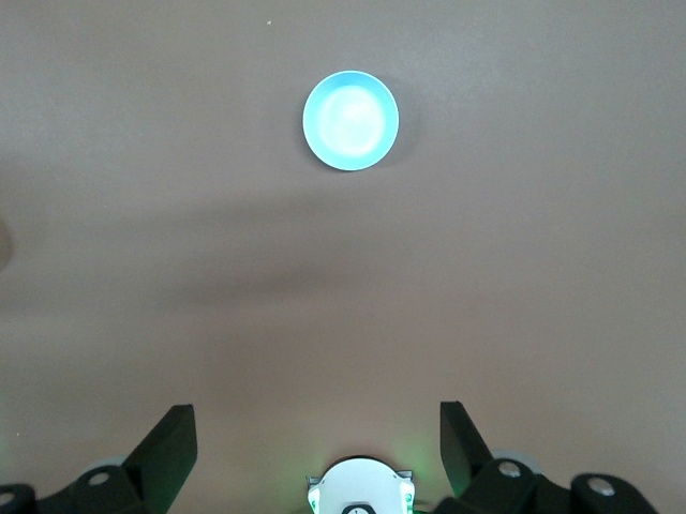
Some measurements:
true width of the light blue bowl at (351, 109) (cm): 12.2
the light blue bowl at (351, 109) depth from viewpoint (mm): 546
